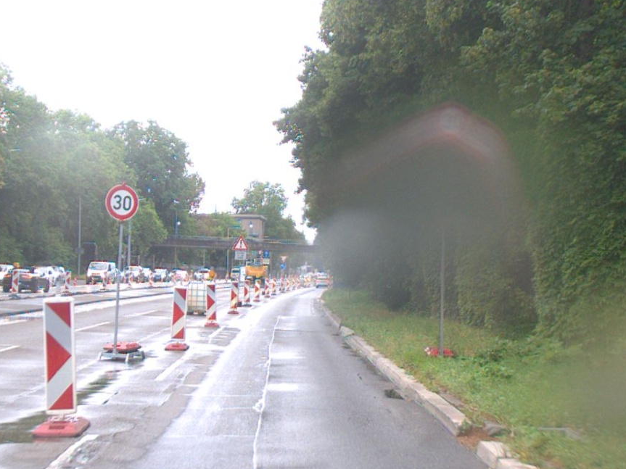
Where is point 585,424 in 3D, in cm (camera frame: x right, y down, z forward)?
(270, 180, 1160)

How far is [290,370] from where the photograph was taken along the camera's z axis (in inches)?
769

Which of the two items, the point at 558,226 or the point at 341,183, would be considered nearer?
the point at 558,226

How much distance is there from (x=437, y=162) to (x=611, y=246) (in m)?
17.8

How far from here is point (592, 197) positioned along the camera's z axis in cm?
2032

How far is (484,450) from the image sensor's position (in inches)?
405

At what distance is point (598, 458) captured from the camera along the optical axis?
8817 millimetres

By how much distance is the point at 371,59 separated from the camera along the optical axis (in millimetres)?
38502

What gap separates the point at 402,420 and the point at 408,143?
2555cm

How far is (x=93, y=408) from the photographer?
452 inches

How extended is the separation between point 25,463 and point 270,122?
121 feet

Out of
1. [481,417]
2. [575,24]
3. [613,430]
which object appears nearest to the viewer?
[613,430]

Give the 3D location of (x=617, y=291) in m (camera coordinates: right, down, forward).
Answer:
(5.16, 0.92, 19.86)

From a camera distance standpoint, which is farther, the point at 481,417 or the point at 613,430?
the point at 481,417

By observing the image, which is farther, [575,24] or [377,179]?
[377,179]

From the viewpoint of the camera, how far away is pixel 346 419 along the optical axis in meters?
13.1

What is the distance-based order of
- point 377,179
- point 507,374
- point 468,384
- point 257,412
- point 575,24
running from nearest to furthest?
1. point 257,412
2. point 468,384
3. point 507,374
4. point 575,24
5. point 377,179

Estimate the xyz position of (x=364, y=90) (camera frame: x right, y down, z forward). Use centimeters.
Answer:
(170, -456, 3895)

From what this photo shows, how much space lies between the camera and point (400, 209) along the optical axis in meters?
39.2

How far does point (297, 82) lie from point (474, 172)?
650 inches

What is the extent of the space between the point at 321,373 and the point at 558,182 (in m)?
5.72

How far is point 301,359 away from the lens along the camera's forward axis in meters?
22.2

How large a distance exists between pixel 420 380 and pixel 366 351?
26.2 ft
